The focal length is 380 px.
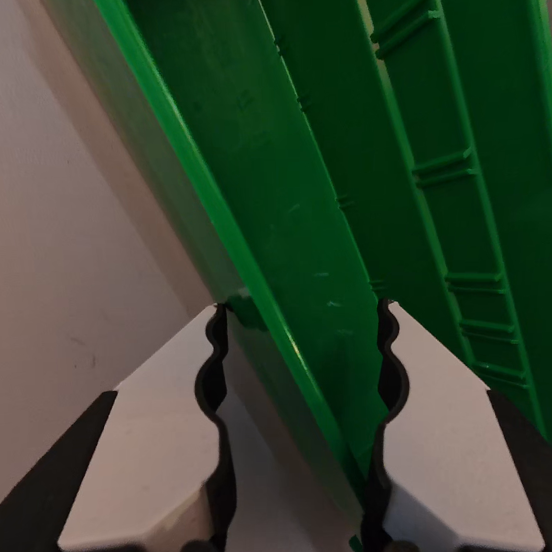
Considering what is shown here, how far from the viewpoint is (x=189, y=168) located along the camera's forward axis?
3.57 inches

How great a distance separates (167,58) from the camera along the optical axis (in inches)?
6.64

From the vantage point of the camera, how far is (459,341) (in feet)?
0.577

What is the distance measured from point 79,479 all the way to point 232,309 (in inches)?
3.07

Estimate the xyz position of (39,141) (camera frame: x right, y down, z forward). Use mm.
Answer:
(-83, -44, 156)

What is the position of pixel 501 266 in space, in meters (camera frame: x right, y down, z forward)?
(0.089, -0.002, 0.148)

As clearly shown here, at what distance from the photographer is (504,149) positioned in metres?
0.135

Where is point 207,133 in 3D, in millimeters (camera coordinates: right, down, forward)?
(-27, -55, 174)

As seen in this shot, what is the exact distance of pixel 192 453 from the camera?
71 millimetres

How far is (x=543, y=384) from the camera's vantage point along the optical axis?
0.496 ft

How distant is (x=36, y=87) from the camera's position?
0.514ft

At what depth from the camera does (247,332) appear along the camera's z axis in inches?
5.32

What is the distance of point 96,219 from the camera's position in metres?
0.162
